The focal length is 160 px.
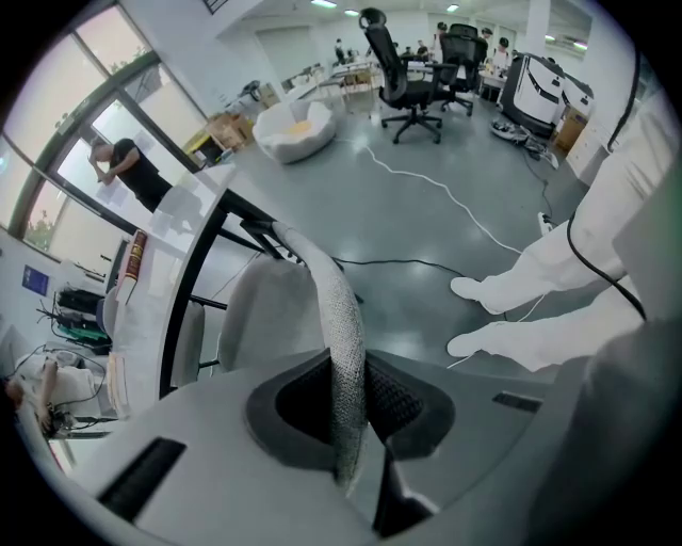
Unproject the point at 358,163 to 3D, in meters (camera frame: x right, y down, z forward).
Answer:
(0.120, -0.895, 1.209)

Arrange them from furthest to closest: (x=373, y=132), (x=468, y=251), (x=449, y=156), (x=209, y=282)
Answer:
(x=373, y=132) > (x=209, y=282) > (x=449, y=156) > (x=468, y=251)

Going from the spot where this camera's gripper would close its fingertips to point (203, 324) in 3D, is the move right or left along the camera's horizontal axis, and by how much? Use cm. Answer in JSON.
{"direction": "left", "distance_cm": 60.0}

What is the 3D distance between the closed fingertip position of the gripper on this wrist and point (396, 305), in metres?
0.737

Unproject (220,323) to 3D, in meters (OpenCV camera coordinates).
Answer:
(-0.932, 0.404, 1.001)

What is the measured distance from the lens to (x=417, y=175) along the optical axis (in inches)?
40.38

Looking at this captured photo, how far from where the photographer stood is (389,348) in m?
0.730

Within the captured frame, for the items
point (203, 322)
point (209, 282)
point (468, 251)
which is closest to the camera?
point (203, 322)

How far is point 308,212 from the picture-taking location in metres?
1.151

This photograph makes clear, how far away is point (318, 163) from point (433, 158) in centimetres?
101.6

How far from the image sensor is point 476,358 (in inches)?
23.34

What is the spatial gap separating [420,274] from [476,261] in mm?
340

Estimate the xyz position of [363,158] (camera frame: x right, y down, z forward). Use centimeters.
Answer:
(16.9, -96.3, 122.2)

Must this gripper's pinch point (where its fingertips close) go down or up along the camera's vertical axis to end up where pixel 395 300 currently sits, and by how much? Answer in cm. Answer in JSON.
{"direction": "down", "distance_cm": 10.2}

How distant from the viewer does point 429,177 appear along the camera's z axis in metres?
0.992

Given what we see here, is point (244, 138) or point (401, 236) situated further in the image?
point (244, 138)

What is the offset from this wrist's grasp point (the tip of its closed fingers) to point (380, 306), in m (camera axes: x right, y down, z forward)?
(0.181, 0.136, 0.696)

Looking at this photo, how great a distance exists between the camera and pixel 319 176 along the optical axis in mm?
1273

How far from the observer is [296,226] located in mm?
1136

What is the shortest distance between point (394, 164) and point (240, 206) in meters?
1.236

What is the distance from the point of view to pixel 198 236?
0.223 m

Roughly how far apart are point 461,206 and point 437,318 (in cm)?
72.8

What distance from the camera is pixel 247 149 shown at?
2092mm

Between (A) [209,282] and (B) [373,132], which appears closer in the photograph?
(A) [209,282]

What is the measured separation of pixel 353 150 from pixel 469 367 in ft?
5.925

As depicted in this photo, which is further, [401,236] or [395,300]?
[401,236]

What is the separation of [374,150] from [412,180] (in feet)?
1.703
